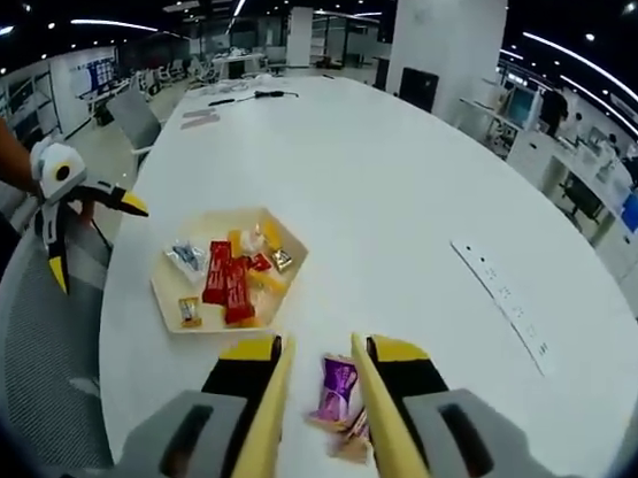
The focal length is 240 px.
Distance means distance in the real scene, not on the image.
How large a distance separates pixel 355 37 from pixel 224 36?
319.2 centimetres

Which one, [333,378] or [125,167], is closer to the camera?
[333,378]

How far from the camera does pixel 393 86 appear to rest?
8.680ft

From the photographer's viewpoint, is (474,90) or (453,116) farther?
(453,116)

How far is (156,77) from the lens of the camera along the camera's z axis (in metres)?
4.084

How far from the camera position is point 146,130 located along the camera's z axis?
1110 millimetres

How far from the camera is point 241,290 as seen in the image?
0.259 meters

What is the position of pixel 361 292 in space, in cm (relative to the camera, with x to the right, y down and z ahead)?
(5.5, 7.0, 30.9)

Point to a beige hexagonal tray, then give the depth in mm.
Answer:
(159, 287), 262 mm

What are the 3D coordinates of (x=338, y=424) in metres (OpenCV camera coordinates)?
(0.017, 0.180, 0.183)

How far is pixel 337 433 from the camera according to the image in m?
0.186

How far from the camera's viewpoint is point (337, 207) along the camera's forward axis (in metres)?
0.427

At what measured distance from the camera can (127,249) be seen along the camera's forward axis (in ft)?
1.065

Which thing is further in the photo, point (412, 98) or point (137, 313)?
point (412, 98)

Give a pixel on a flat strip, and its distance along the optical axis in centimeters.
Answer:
(502,305), 29.1 centimeters

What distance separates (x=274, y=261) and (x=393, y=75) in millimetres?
3307

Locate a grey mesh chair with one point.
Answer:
[44, 342]

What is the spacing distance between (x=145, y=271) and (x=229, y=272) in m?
0.160

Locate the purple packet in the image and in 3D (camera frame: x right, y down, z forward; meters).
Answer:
(336,384), at (0.016, 0.145, 0.210)

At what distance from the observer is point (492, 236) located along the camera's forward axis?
40.0cm

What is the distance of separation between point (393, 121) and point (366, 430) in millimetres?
933
